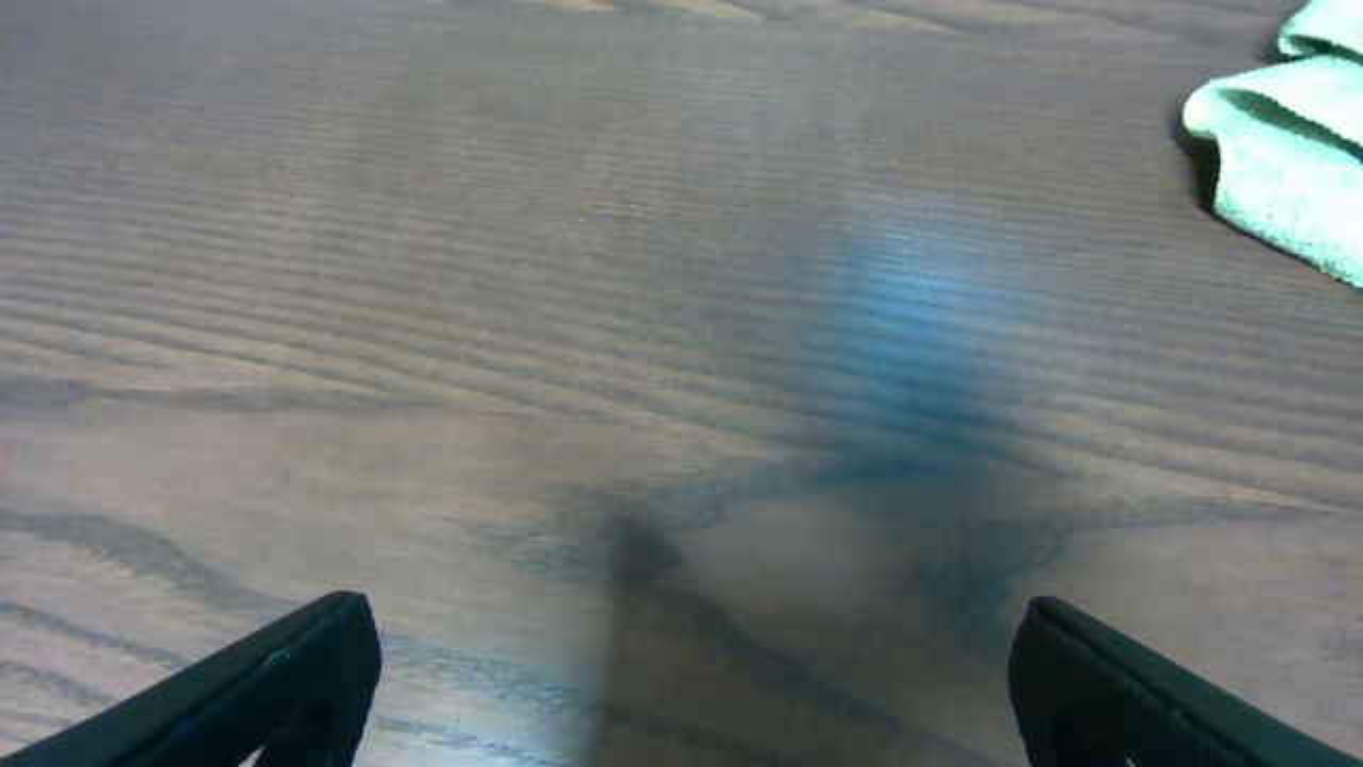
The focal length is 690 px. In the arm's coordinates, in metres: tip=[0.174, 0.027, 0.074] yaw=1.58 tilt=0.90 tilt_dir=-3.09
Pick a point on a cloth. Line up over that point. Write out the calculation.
Cloth: pixel (1281, 113)
Spot straight below the gripper: (698, 669)
Error right in the image ~ 0.190 m
Error up in the image ~ 0.166 m
Image right, in the arm's axes = (cos(yaw), sin(yaw)) = (cos(1.58), sin(1.58)) = (-0.009, 1.000)
Image up, in the arm's axes = (-sin(yaw), cos(yaw)) = (-1.000, -0.009)
Move = error right * image right + error up * image up = 0.190 * (-0.009, 1.000) + 0.166 * (-1.000, -0.009) = (-0.168, 0.189) m
Goal = tip + move = (0.174, 0.027) + (-0.168, 0.189) = (0.006, 0.216) m
Length of the move = sqrt((-0.168)**2 + 0.189**2) = 0.253 m
Lined up before moving (within 0.02 m)? 0.253 >= 0.02, so no
